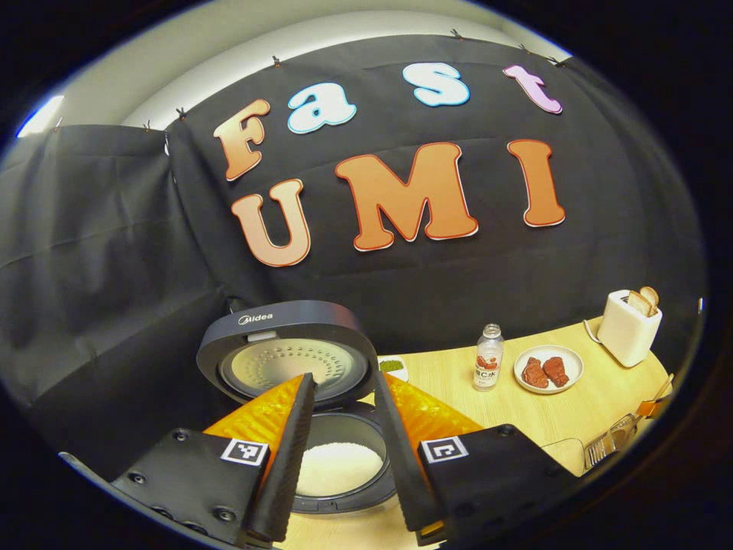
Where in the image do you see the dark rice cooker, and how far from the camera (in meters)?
(276, 321), 0.221 meters

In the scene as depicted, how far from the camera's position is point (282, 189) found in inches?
29.68

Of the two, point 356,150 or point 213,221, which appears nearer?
point 356,150

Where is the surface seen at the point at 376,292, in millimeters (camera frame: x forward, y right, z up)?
(795, 34, -66)

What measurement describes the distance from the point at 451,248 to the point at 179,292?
982 mm

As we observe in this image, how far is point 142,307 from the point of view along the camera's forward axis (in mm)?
554

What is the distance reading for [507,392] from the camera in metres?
0.463

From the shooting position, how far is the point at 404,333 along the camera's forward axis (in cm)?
81.1

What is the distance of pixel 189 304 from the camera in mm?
774

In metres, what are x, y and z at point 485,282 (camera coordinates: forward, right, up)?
(0.684, 0.363, -0.023)

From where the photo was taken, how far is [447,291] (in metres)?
0.728

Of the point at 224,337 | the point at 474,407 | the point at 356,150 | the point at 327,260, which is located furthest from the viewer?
the point at 327,260

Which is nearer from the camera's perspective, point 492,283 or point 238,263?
point 492,283

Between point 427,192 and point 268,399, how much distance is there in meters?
0.665

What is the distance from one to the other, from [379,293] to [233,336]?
0.606 metres

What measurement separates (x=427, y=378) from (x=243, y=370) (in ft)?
1.703

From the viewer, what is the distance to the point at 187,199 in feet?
2.806

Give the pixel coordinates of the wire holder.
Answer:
(604, 448)

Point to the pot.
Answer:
(340, 464)

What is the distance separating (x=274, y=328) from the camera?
0.712ft
